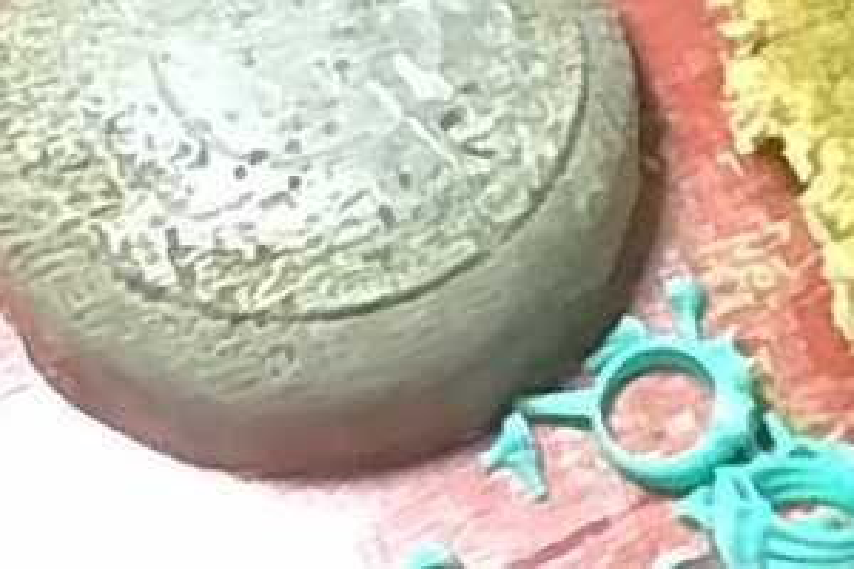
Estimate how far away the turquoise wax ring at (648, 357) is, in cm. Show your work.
Opposite edges: (526, 420), (696, 281)
Actual span ≈ 3.4 cm
Span in the image = √((696 - 526)² + (420 - 281)²) = 220 px
Focal length ≈ 1800 px
Distance = focal length × actual span / span in the image = 1800 × 3.4 / 220 = 27.8 cm
